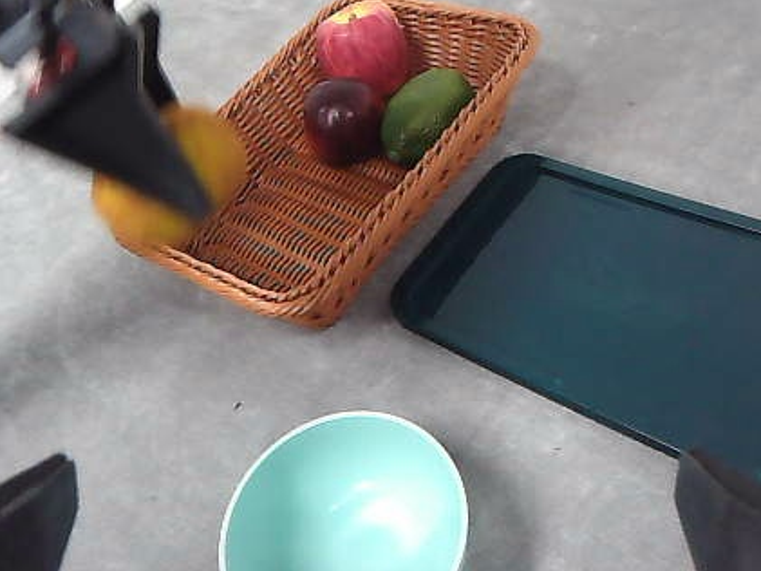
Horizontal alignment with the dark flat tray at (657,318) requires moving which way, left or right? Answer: I'd say right.
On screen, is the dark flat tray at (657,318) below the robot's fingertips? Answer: No.
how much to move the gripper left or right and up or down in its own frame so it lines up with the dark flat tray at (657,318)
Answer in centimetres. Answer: Go 16.1cm right and 11.6cm down.
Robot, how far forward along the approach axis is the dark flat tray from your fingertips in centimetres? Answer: Still 32.4cm.
